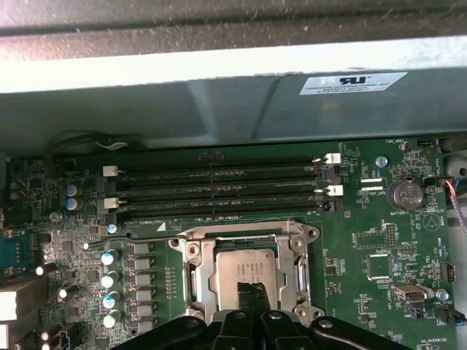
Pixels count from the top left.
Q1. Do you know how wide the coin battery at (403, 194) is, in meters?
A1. Approx. 0.023 m

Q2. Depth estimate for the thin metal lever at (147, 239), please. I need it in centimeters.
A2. Approx. 17.5 cm

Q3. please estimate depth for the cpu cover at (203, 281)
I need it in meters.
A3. Approx. 0.189 m

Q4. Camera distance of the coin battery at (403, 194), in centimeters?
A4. Approx. 19.4 cm

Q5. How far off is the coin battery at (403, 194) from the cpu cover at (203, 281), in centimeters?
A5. Approx. 14.7 cm

